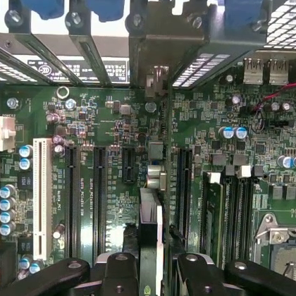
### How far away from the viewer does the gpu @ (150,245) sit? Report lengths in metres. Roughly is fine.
0.13 m

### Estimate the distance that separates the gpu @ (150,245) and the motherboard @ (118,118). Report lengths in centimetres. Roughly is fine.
10 cm

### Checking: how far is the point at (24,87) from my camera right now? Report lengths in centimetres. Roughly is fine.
20 cm

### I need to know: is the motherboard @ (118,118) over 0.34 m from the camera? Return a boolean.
false

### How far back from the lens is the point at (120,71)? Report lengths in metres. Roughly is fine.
0.16 m

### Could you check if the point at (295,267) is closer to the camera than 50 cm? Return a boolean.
true

